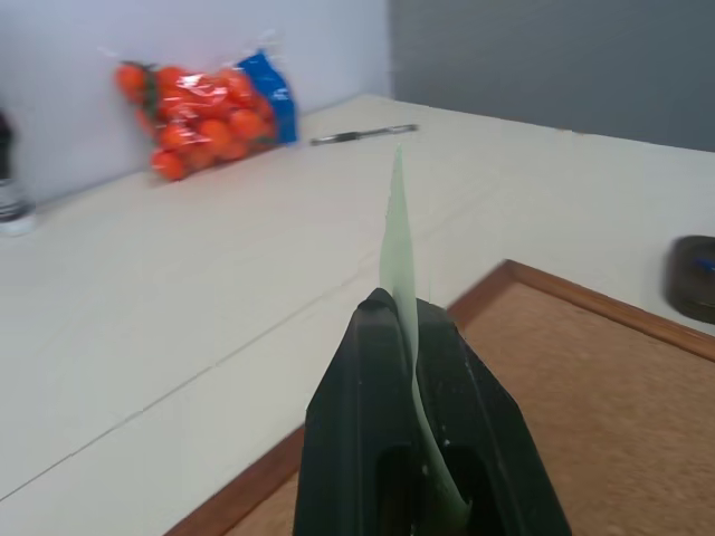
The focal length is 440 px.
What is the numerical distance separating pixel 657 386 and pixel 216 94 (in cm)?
52.6

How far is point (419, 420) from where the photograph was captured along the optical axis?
61mm

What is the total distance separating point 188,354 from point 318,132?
1.460 ft

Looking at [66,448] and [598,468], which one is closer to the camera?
[598,468]

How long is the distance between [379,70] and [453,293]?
632 mm

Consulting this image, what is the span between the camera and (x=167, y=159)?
51.5cm

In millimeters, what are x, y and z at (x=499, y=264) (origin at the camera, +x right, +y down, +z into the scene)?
(108, -6, 332)

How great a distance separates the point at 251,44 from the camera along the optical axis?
0.614 metres

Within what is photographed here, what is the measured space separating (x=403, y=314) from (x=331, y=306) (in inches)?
9.15

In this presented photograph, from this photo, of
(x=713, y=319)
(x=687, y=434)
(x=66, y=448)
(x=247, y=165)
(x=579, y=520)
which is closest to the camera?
(x=579, y=520)

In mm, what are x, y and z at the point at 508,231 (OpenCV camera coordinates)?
(127, -34, 368)

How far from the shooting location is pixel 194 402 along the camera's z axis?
25.0 cm

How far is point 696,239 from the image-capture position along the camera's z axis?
1.008 feet

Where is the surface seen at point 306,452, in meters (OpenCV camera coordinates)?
(-0.007, 0.025, 0.060)

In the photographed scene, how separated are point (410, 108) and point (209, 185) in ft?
1.196

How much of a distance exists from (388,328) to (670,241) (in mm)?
346

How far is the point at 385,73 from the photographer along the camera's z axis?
82.0cm

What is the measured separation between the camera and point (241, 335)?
11.57 inches

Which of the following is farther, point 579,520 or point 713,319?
point 713,319

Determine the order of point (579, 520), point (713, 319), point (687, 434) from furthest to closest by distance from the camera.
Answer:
point (713, 319) → point (687, 434) → point (579, 520)

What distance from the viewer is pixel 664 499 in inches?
6.82

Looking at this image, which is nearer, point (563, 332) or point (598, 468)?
point (598, 468)

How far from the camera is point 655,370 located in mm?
225
